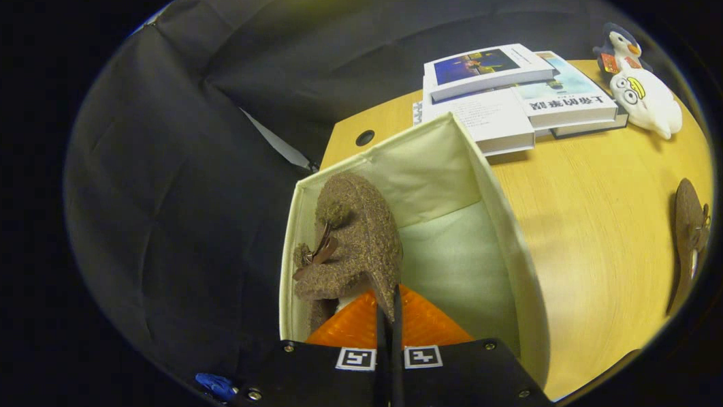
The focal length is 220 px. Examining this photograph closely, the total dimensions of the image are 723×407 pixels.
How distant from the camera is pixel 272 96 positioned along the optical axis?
0.662m

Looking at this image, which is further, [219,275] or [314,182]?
[219,275]

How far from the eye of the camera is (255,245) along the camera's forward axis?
73.6cm

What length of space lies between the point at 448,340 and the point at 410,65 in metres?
0.677

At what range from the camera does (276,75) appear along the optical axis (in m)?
0.579

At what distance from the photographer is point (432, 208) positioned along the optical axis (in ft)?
0.907

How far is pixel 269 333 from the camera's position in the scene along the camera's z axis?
65.1 centimetres

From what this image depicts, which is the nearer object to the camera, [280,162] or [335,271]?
[335,271]

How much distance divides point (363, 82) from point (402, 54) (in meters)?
0.157

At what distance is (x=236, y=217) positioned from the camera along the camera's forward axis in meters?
0.694

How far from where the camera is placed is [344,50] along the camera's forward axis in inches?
19.29

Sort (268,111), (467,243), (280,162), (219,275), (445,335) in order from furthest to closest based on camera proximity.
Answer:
(280,162) > (268,111) > (219,275) > (467,243) > (445,335)

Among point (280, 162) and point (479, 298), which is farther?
point (280, 162)

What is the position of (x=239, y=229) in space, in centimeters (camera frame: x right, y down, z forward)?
(-43.0, 10.3, 69.9)

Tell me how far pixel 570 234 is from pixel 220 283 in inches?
34.96

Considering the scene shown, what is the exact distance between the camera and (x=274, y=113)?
29.05 inches

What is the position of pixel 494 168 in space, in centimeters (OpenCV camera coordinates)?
(20.0, -6.2, 29.2)

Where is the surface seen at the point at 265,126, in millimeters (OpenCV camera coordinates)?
(-402, -353, 804)

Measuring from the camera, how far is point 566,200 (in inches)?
7.94

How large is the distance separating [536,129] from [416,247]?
0.862ft

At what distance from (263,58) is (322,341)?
802 mm

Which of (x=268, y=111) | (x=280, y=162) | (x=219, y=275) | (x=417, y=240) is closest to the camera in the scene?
(x=417, y=240)

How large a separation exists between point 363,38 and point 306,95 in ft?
0.954
